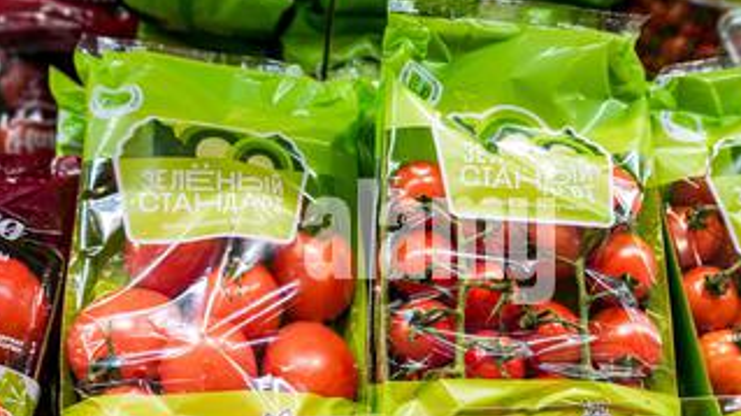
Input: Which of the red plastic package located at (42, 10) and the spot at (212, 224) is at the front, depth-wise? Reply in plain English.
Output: Comparing the red plastic package located at (42, 10) and the spot at (212, 224), the smaller distance from the camera belongs to the spot at (212, 224).
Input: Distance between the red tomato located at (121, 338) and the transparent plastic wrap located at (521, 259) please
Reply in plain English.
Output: The straight-line distance between the red tomato located at (121, 338) and the transparent plastic wrap located at (521, 259) is 22.6 centimeters.
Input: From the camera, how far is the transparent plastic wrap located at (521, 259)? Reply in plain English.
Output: The transparent plastic wrap located at (521, 259) sits 77.5 centimeters from the camera.
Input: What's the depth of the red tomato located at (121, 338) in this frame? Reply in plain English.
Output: The z-distance from the camera to the red tomato located at (121, 338) is 73.8 centimeters.
